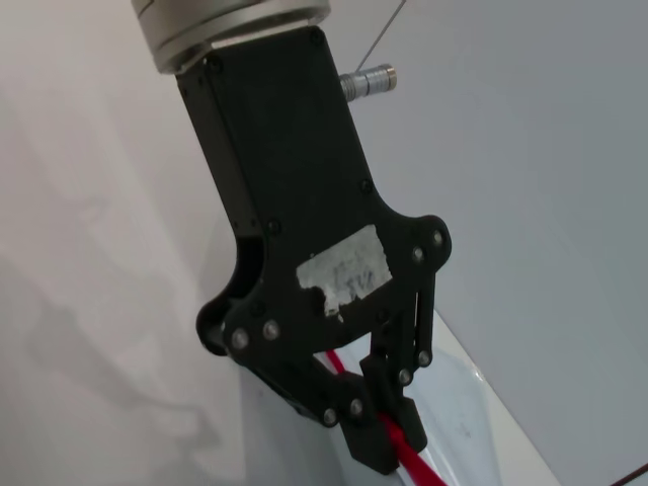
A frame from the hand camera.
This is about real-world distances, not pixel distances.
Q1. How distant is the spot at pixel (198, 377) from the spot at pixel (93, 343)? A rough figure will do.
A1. around 55mm

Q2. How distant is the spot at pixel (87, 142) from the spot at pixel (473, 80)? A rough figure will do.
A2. around 284mm

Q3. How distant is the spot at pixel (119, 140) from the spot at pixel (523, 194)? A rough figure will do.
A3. around 286mm

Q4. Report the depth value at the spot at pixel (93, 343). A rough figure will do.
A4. around 298mm

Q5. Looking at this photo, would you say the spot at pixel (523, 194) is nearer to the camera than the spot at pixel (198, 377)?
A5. no

